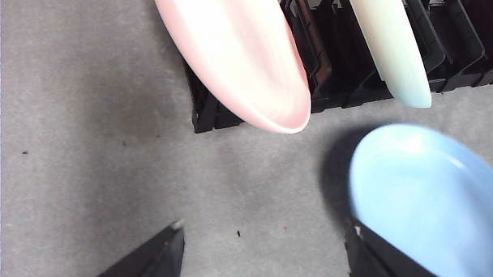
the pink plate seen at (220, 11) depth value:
276 mm
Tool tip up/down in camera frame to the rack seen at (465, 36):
Up
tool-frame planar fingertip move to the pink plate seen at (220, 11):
34 mm to the left / 66 mm up
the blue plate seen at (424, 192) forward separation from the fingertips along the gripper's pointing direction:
239 mm
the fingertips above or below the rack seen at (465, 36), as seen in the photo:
Below
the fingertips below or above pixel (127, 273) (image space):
Above
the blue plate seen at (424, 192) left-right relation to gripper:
Right
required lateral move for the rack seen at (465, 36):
Right
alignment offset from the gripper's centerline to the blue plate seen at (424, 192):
165 mm to the right / 114 mm down
